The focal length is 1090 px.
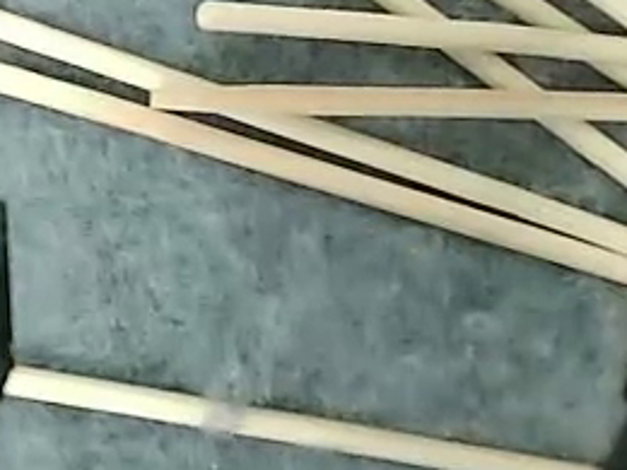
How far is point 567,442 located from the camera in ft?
0.752

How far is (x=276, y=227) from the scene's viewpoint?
20.5 centimetres

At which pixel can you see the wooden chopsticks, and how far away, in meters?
[447, 32], 0.202 meters

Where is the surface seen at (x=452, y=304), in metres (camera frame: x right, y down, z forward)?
(0.025, 0.013, 0.217)

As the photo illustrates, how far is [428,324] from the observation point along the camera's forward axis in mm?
216

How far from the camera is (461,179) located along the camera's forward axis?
0.211m

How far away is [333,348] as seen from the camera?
213 millimetres

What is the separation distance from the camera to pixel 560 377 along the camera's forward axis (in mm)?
225

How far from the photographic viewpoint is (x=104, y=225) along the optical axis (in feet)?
0.649

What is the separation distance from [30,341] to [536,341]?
95 mm

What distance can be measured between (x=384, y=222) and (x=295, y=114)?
0.088ft

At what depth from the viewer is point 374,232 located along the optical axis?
20.9cm

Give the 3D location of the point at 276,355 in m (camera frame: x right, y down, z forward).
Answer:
(-0.007, 0.022, 0.211)

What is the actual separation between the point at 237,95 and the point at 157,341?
0.048 metres

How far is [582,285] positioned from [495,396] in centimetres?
2.6
